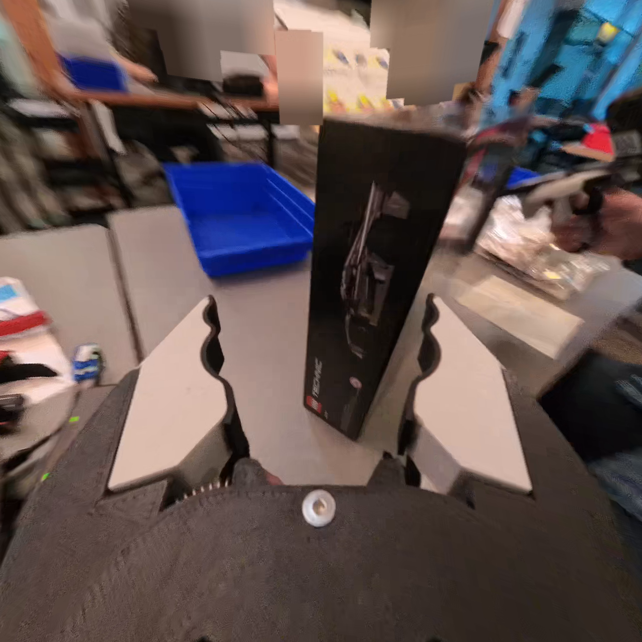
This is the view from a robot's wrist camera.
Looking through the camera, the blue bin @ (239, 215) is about 0.64 m away.
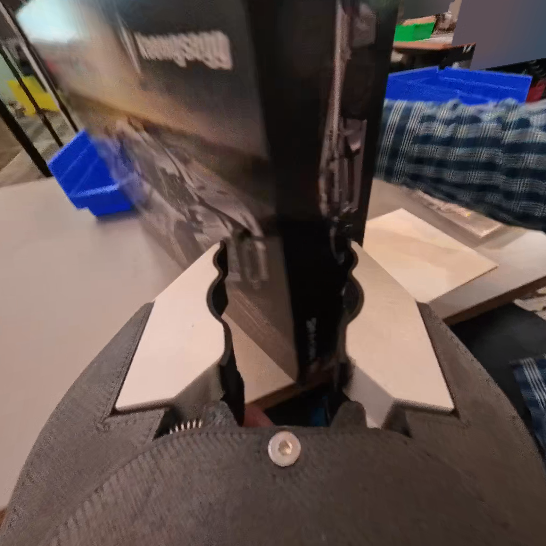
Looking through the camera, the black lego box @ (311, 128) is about 0.09 m away.
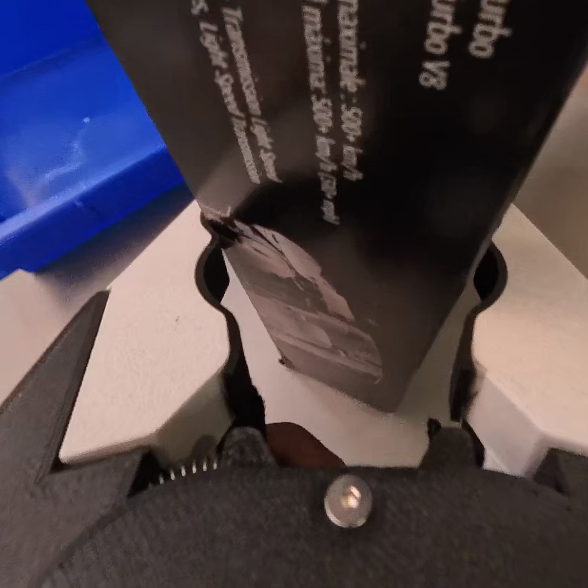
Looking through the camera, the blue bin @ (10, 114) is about 0.39 m away.
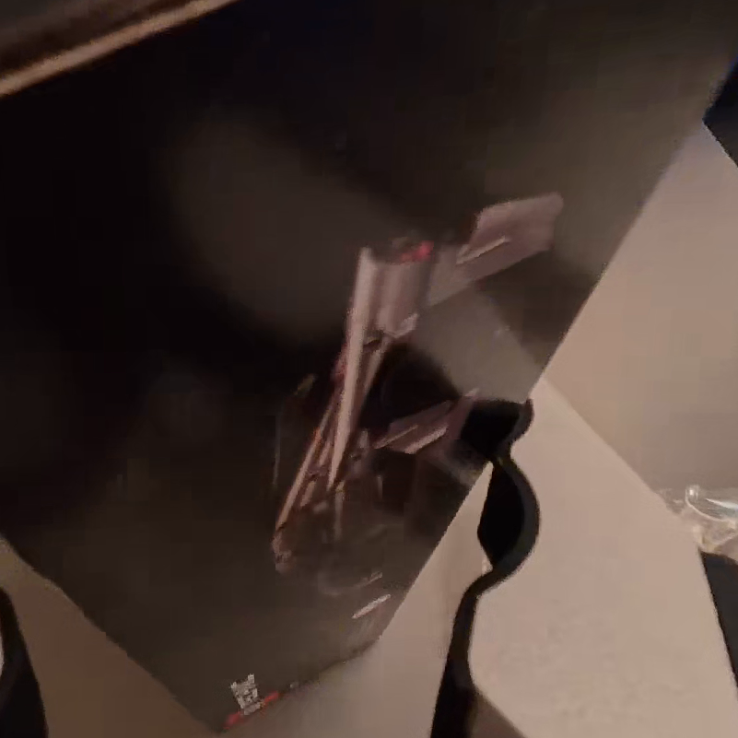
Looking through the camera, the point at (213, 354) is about 0.06 m away.
